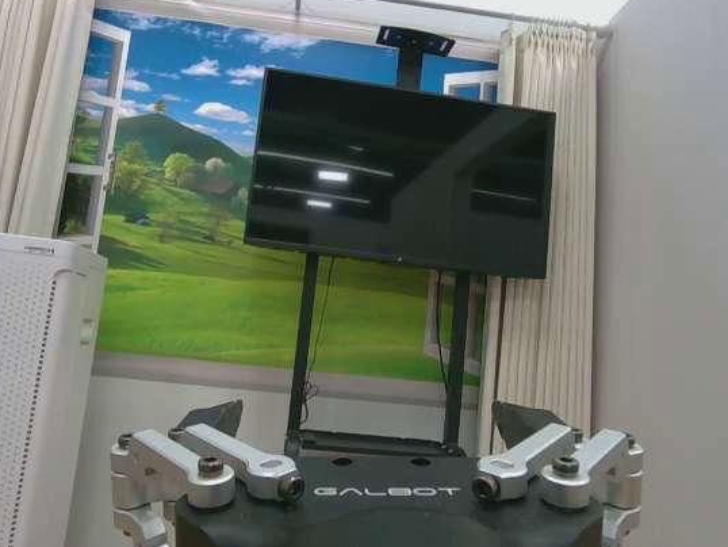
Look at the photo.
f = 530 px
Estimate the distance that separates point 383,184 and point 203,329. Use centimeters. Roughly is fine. About 78 cm
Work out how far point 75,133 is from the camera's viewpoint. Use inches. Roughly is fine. About 72 in
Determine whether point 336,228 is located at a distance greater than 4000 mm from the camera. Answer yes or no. No
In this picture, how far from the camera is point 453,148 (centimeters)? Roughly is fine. About 172 cm
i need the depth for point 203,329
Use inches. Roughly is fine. About 71 in
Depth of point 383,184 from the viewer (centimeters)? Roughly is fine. About 167 cm
